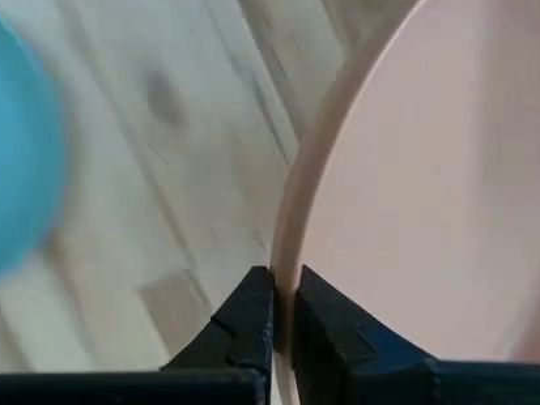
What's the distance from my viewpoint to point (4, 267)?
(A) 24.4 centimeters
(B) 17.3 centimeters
A
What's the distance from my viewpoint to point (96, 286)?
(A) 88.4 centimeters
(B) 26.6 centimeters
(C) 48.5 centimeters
B
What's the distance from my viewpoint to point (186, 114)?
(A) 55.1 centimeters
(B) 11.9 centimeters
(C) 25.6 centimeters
C
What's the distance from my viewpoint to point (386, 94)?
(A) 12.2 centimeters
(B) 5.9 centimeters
A
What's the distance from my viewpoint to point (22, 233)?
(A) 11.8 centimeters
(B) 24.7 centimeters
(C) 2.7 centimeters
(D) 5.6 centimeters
B
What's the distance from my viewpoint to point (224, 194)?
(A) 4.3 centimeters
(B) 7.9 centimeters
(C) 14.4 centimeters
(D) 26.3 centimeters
D
